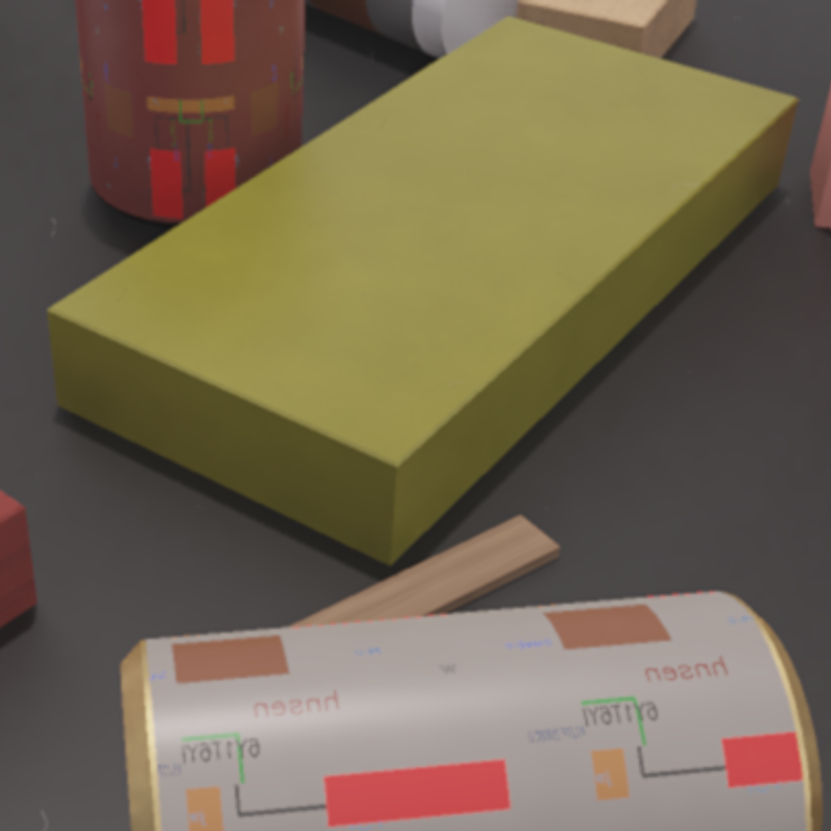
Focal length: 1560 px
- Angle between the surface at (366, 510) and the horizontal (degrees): 90
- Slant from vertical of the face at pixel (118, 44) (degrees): 0
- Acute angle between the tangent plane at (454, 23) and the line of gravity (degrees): 0
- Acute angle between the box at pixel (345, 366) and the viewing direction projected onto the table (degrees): 30
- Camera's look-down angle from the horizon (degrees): 37
